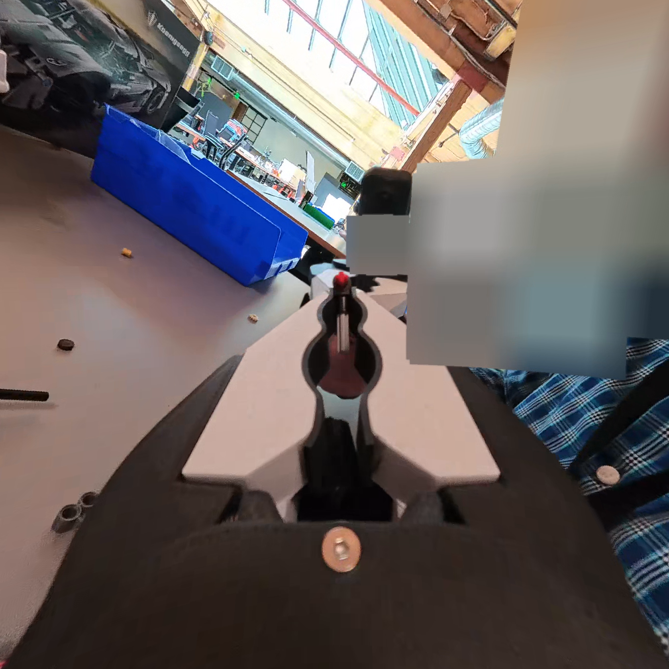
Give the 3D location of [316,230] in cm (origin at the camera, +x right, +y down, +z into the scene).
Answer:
(-10.9, -63.3, 191.1)

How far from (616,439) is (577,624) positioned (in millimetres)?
191

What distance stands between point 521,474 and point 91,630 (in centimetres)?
7.2

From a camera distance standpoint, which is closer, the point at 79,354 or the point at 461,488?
the point at 461,488

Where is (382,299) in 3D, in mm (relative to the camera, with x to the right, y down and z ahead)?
(29, -21, 188)

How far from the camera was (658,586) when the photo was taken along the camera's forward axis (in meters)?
0.133

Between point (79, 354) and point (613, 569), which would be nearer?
point (613, 569)

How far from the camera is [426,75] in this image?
4139 millimetres

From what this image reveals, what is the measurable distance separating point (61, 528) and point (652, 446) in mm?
279

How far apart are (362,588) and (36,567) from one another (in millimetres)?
146

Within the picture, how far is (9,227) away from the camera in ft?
0.889

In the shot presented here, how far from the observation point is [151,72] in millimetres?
530

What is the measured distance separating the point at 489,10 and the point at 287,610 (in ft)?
15.581

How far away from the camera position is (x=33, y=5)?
382 mm

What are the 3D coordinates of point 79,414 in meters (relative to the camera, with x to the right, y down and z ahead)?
(-0.138, 0.042, 0.179)

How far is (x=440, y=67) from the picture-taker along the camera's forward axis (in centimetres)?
351.8

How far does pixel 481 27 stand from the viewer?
3.193 metres

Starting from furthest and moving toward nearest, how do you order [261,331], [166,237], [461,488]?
[166,237] → [261,331] → [461,488]

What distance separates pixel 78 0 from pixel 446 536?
674 millimetres

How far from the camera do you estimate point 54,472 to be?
151mm

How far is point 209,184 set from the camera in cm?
43.5

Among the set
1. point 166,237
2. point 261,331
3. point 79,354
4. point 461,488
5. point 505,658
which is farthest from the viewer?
point 166,237

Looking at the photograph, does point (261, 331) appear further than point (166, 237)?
No
